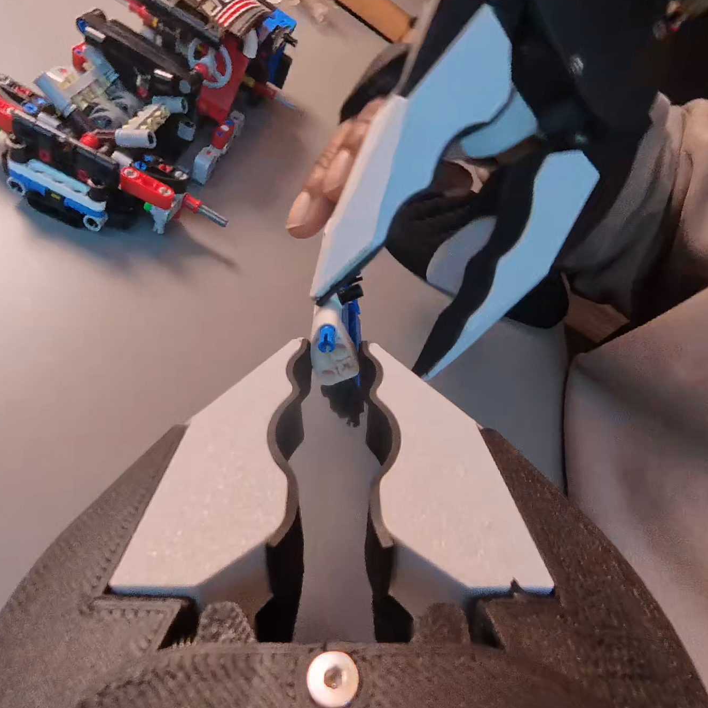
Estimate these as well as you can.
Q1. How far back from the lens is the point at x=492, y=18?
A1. 14.3 cm

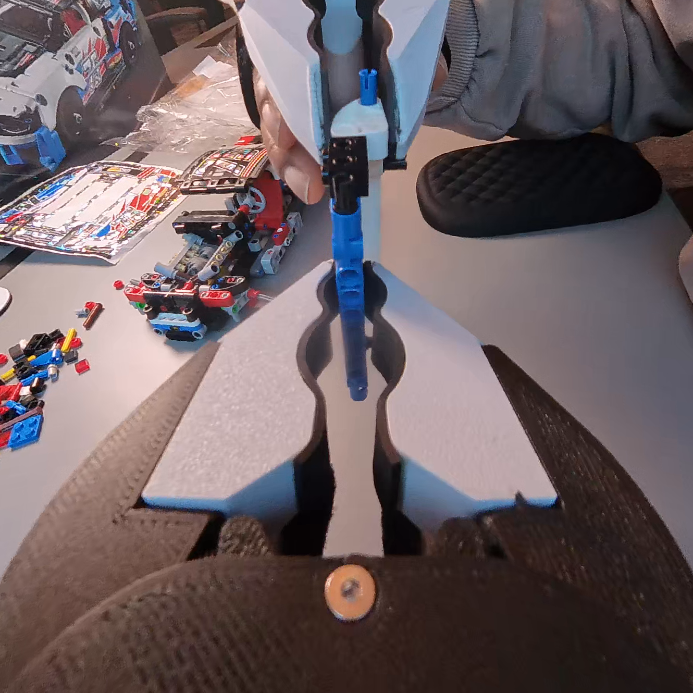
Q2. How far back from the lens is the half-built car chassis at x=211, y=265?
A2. 28.5 cm

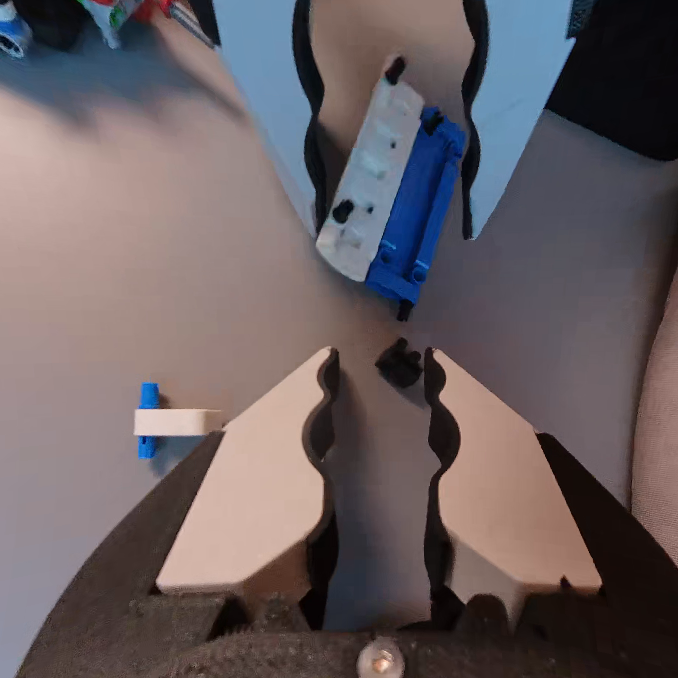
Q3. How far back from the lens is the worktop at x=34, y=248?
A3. 14.0 cm

